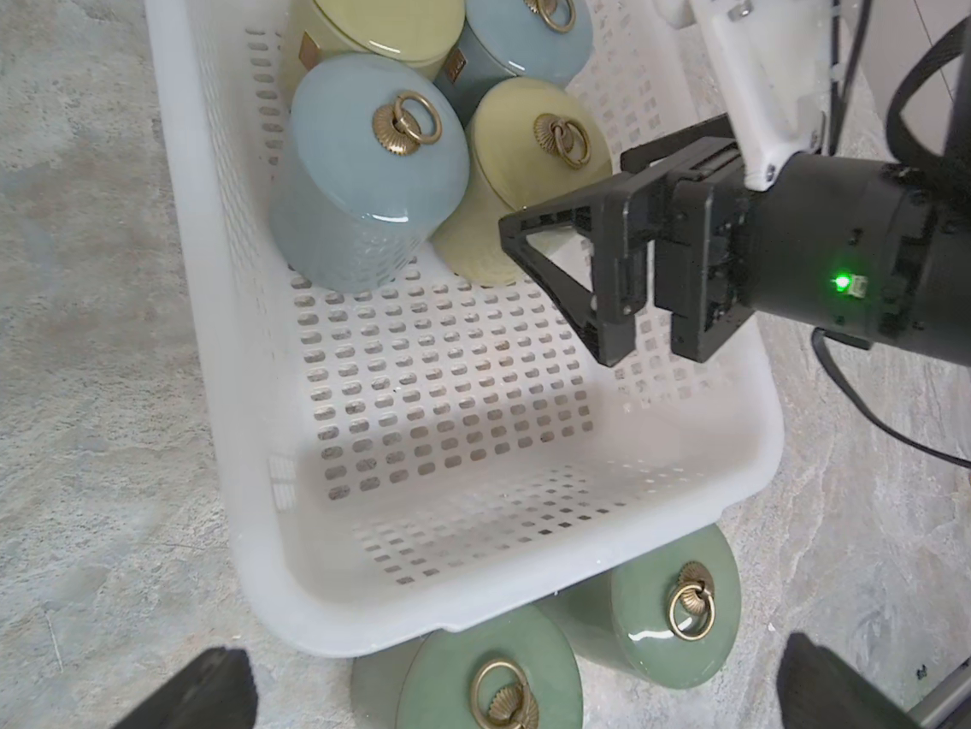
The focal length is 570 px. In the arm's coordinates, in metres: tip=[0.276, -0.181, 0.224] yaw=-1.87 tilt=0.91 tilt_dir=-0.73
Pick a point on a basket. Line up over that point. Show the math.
Basket: pixel (485, 607)
Going straight down, the gripper lands at: (362, 603)
Offset right in the image ≈ 0.044 m
Offset up in the image ≈ -0.002 m
Image right, in the arm's axes = (cos(yaw), sin(yaw)) = (cos(-1.87), sin(-1.87)) = (-0.295, -0.956)
Image up, in the arm's axes = (-sin(yaw), cos(yaw)) = (0.956, -0.295)
Move = offset right × image right + offset up × image up = 0.044 × (-0.295, -0.956) + (-0.002) × (0.956, -0.295) = (-0.015, -0.041) m
Target = tip + move = (0.276, -0.181) + (-0.015, -0.041) = (0.261, -0.222) m
Distance to move = √((-0.015)² + (-0.041)²) = 0.044 m
Lined up to begin with (within 0.02 m)? 0.044 ≥ 0.02, so no
